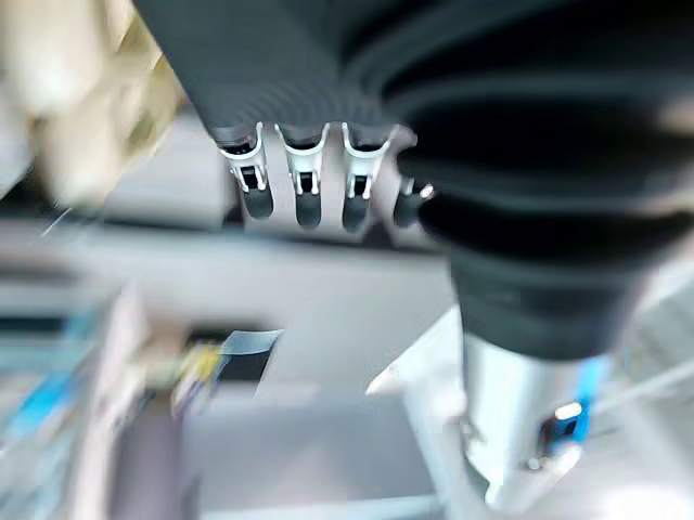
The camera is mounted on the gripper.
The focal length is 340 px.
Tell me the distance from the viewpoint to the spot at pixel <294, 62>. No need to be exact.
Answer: I'd estimate 7 cm.
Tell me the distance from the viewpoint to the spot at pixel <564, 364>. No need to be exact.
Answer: I'd estimate 8 cm.
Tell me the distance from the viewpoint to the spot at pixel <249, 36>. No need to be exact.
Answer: I'd estimate 6 cm.
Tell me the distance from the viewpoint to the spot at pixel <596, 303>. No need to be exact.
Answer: I'd estimate 7 cm.
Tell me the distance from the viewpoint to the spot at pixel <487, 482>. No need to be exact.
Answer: I'd estimate 16 cm.
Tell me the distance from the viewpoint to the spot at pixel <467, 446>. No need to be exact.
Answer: I'd estimate 14 cm.
